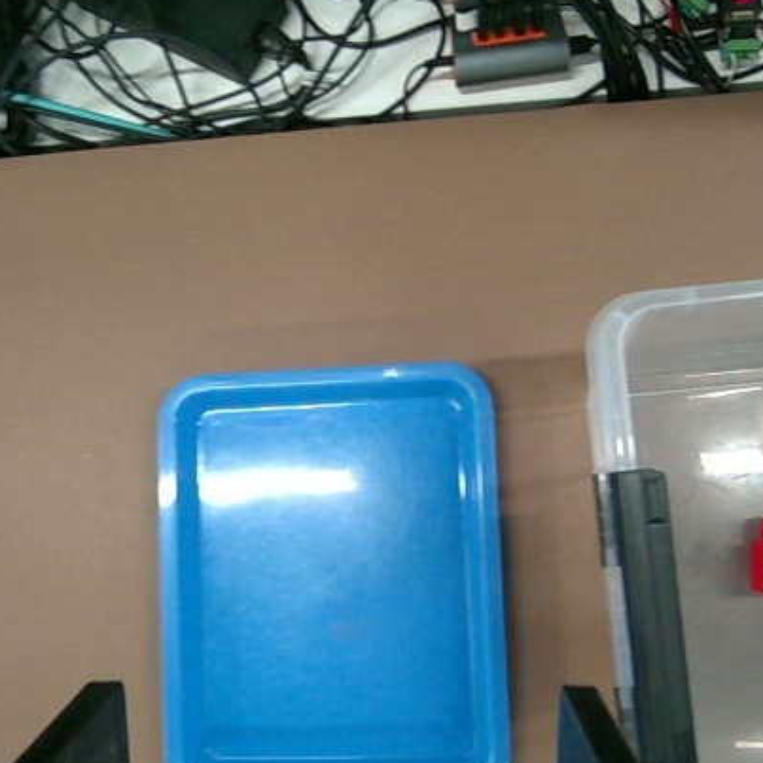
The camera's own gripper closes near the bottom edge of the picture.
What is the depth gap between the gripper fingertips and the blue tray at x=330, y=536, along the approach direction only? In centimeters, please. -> About 42.7cm, forward only.
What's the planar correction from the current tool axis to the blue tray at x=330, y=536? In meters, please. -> The gripper should go 0.037m to the left and 0.044m down.
